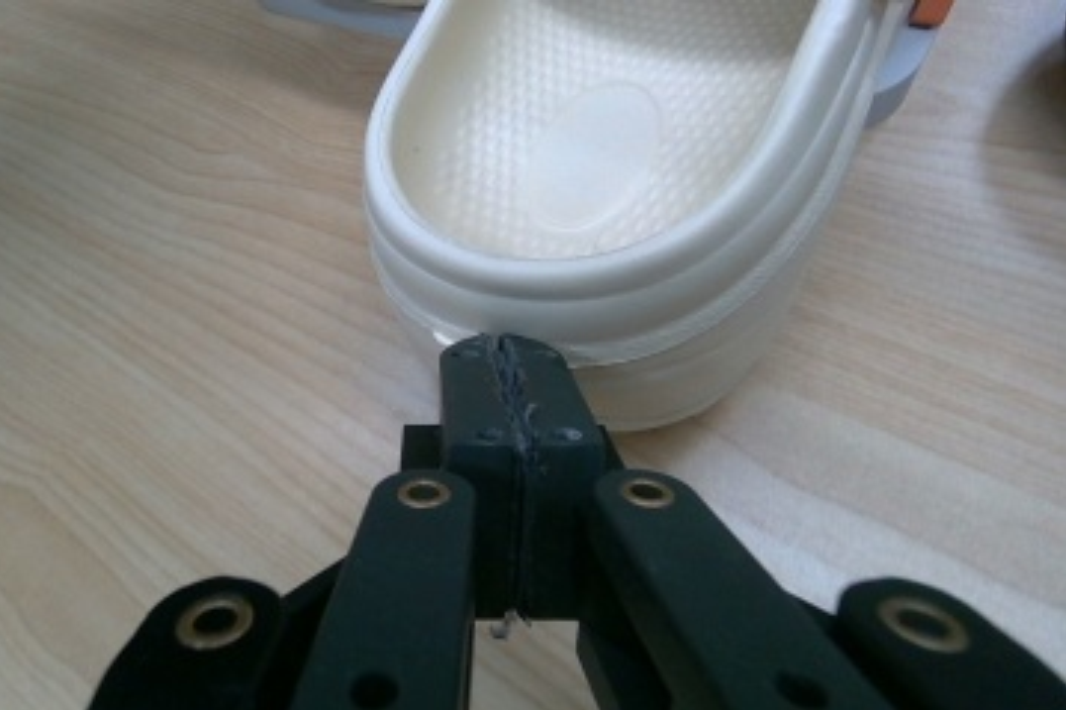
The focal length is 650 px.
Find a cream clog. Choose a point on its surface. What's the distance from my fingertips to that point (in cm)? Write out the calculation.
Where the fingertips would meet: pixel (495, 393), depth ≈ 11.2 cm
Cream clog: pixel (619, 179), depth ≈ 13.7 cm
Ahead = object depth - fingertip depth = 13.7 - 11.2 = 2.5 cm
Right of the fingertips ≈ 2.8 cm
Down from the fingertips ≈ -4.4 cm
Distance = √(ahead² + right² + down²) = √(2.5² + 2.8² + (-4.4)²) = 5.8 cm
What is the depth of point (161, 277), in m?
0.20
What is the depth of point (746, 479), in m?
0.14
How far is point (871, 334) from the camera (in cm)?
14.2
